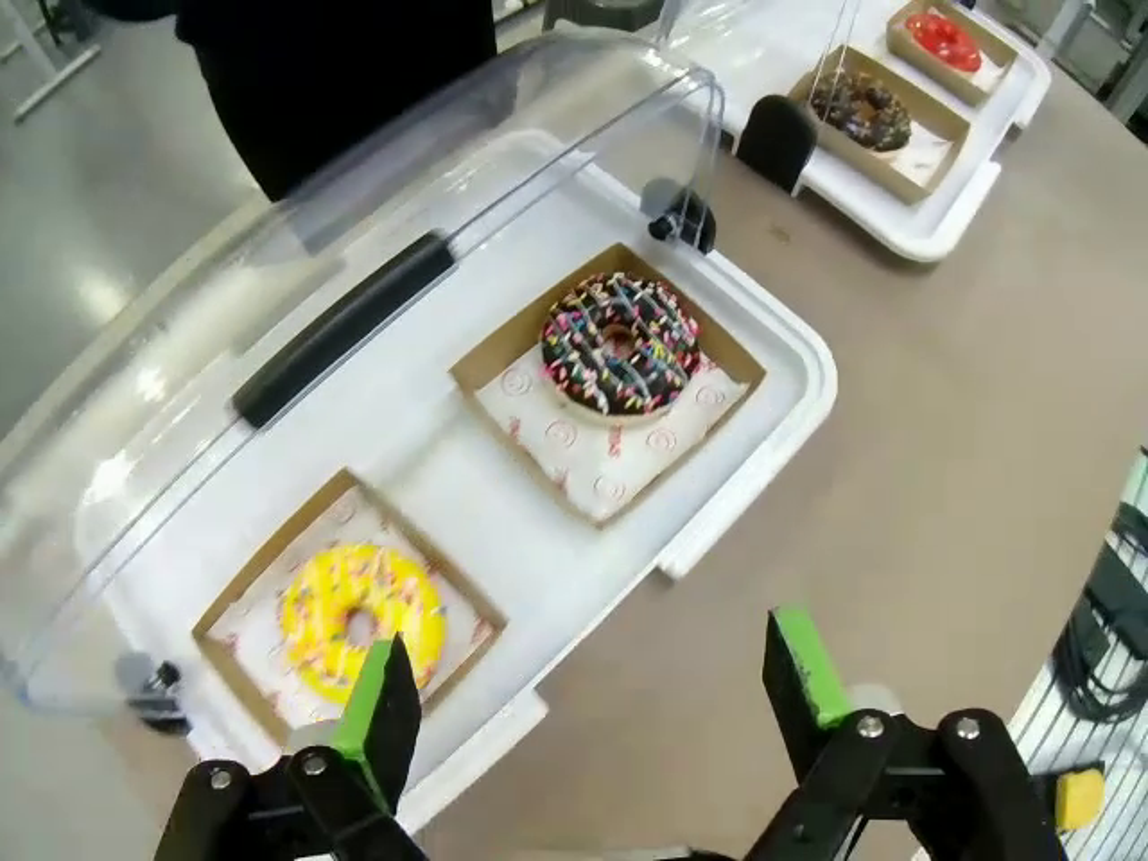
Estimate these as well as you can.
| the yellow donut at pixel [356, 587] range from camera | 32.6 centimeters |
| width across the sprinkled chocolate donut at pixel [619, 341] | 8.7 centimeters |
| the sprinkled chocolate donut at pixel [619, 341] to the cardboard tray at pixel [903, 43] straight line | 47.7 centimeters |
